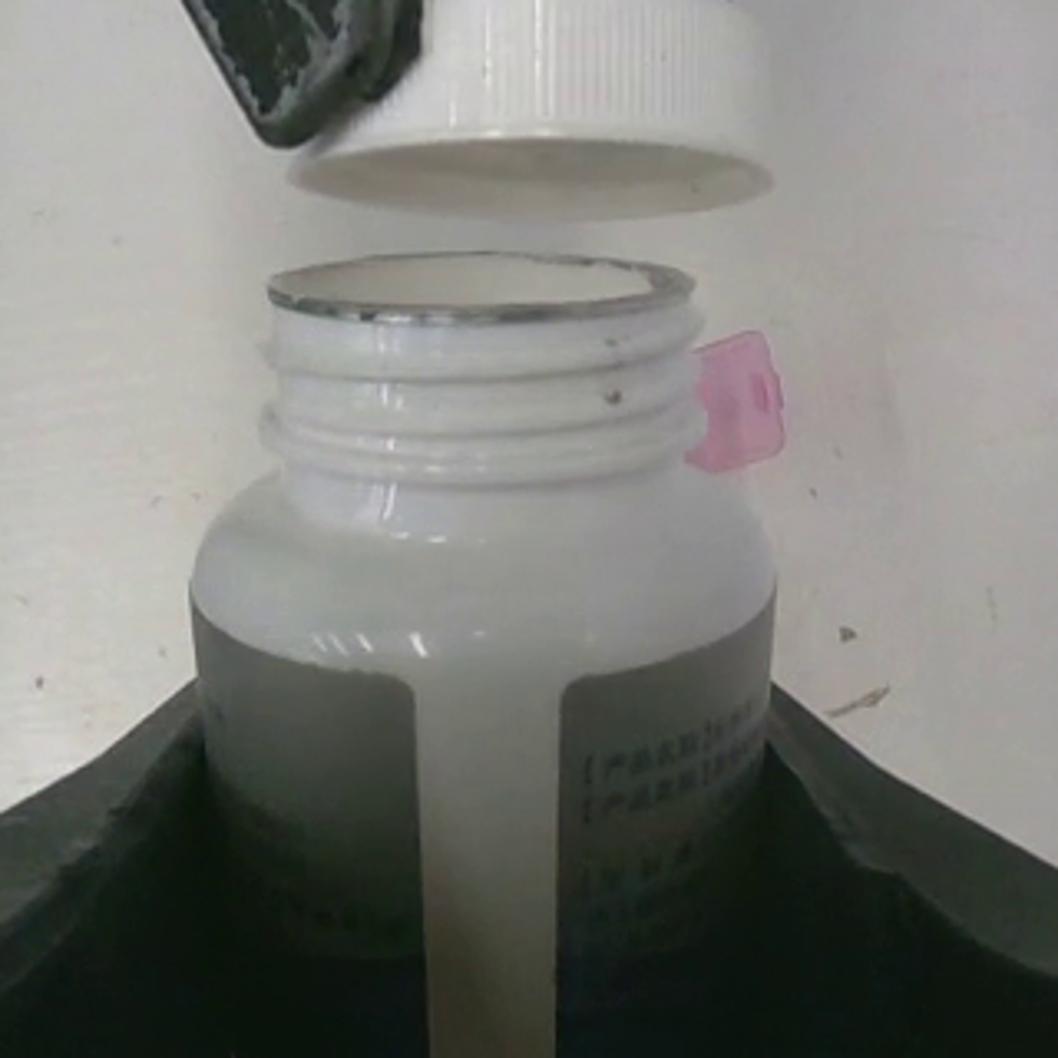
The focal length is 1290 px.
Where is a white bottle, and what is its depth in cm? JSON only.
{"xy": [487, 613], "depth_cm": 9.1}
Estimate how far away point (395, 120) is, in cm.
9.2
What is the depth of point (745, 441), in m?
0.287
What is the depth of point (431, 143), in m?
0.092
